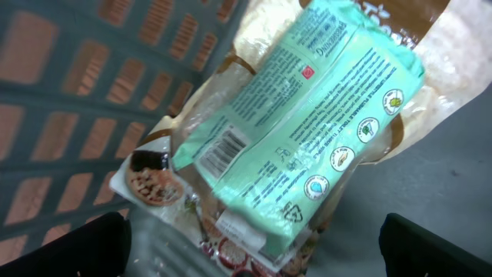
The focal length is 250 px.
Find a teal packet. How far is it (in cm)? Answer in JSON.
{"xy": [272, 150], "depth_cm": 12.5}
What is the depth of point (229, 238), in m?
0.164
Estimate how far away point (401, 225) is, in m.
0.081
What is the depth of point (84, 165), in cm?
13.9
